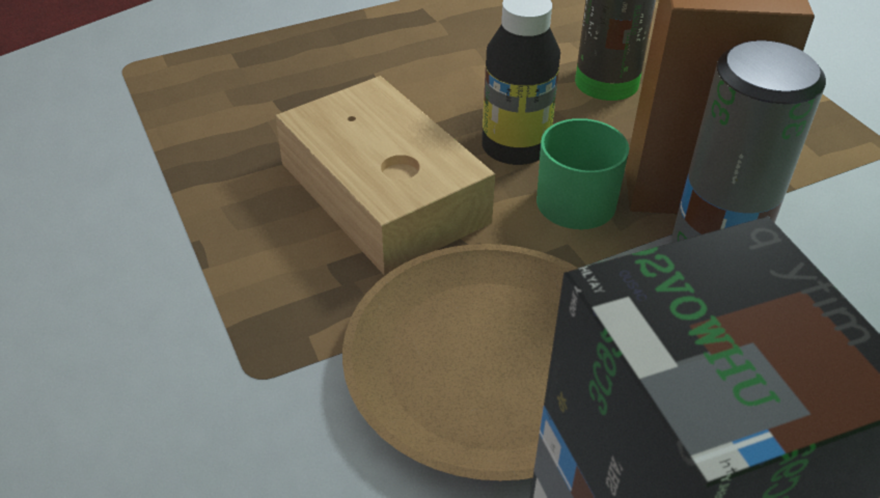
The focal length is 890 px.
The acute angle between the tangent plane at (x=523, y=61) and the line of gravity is 27°.
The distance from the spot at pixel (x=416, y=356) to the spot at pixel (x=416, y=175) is 0.11 m.
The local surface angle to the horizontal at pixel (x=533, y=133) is 90°.
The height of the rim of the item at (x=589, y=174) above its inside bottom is 0.04 m.
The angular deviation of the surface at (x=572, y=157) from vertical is 1°.
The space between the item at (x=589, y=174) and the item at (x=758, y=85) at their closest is 0.04 m.
